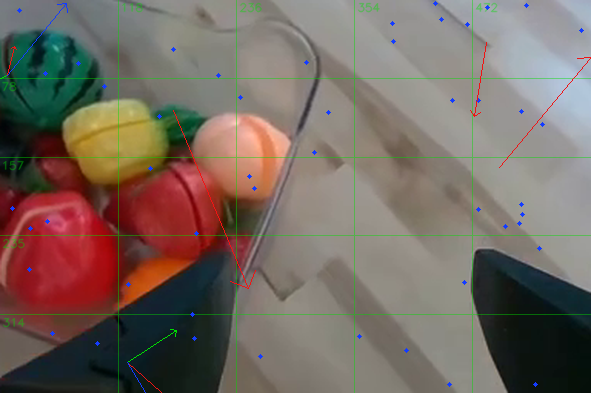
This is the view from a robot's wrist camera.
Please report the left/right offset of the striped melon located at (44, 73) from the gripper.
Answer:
Left 163 mm
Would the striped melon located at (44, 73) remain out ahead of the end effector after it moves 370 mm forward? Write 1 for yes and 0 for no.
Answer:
0
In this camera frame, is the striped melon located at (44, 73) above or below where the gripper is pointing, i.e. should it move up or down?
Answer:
Up
